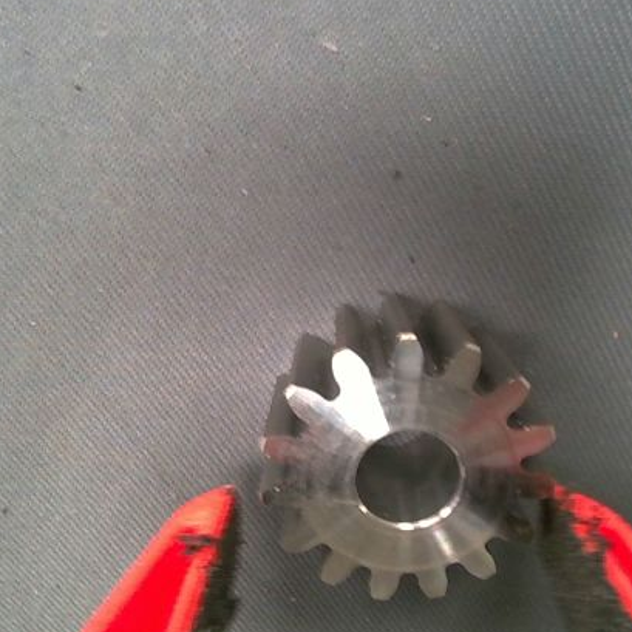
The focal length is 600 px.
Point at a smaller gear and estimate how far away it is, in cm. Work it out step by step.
Position in the image: (404, 458)
Edge pixels: (369, 587), (448, 306)
Size in the image = √((448 - 369)² + (587 - 306)²) = 292 px
True size ≈ 4.5 cm
Depth = focal length × true size / size in the image = 600 × 4.5 / 292 = 9.2 cm
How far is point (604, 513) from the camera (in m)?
0.081
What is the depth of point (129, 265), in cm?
9.7
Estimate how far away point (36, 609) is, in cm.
11.8
